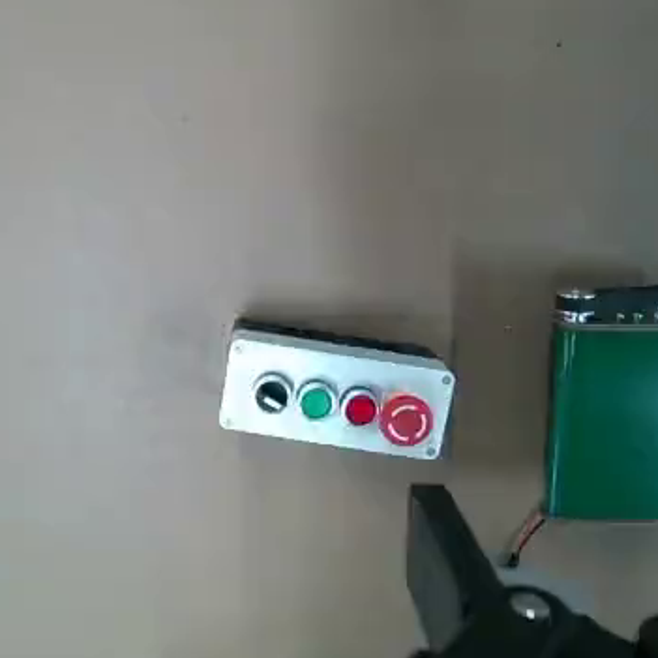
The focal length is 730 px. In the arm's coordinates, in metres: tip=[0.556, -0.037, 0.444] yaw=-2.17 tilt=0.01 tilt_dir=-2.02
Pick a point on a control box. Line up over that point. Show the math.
Control box: at (299, 385)
Going straight down, the gripper lands at: (231, 253)
Gap right in the picture ≈ 0.051 m
Gap up in the picture ≈ -0.091 m
Picture right, in the arm's axes = (cos(yaw), sin(yaw)) = (cos(-2.17), sin(-2.17)) = (-0.564, -0.826)
Picture up, in the arm's axes = (-sin(yaw), cos(yaw)) = (0.826, -0.564)
Move = gap right × picture right + gap up × picture up = 0.051 × (-0.564, -0.826) + (-0.091) × (0.826, -0.564) = (-0.104, 0.009) m
Target = tip + move = (0.556, -0.037) + (-0.104, 0.009) = (0.452, -0.028) m
Distance to move = √((-0.104)² + 0.009²) = 0.104 m
Already lined up (within 0.02 m)? 0.104 ≥ 0.02, so no
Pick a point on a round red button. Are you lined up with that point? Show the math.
Round red button: at (407, 418)
Going straight down, the gripper lands at: (231, 253)
Gap right in the picture ≈ 0.128 m
Gap up in the picture ≈ -0.111 m
Picture right, in the arm's axes = (cos(yaw), sin(yaw)) = (cos(-2.17), sin(-2.17)) = (-0.564, -0.826)
Picture up, in the arm's axes = (-sin(yaw), cos(yaw)) = (0.826, -0.564)
Move = gap right × picture right + gap up × picture up = 0.128 × (-0.564, -0.826) + (-0.111) × (0.826, -0.564) = (-0.164, -0.043) m
Target = tip + move = (0.556, -0.037) + (-0.164, -0.043) = (0.392, -0.080) m
Distance to move = √((-0.164)² + (-0.043)²) = 0.170 m
Lined up (within 0.02 m)? 0.170 ≥ 0.02, so no
